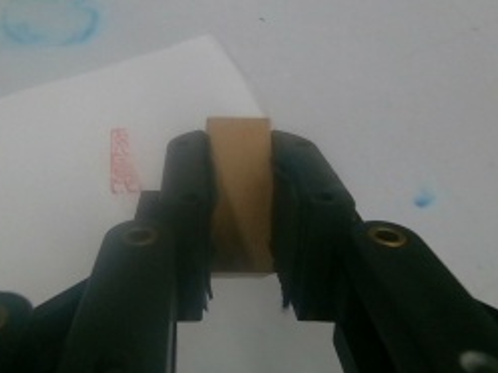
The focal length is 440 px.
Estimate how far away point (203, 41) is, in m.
0.234
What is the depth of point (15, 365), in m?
0.054
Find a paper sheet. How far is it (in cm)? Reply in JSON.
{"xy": [45, 157], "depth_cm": 19.0}
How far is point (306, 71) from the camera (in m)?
0.234
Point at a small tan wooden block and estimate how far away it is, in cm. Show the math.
Pixel: (239, 135)
Edges: (238, 120), (244, 272)
Apparent span = sqrt((244 - 238)^2 + (272 - 120)^2) = 152 px
Actual span ≈ 3.6 cm
Depth = focal length * actual span / apparent span = 440 * 3.6 / 152 = 10.4 cm
